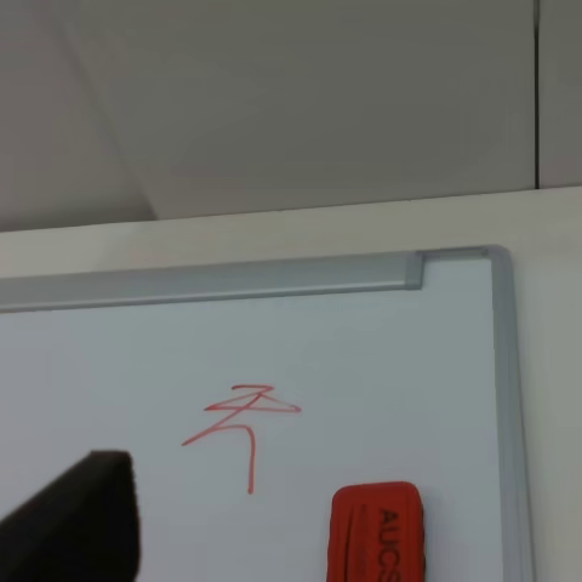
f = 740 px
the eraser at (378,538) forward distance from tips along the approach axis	10 in
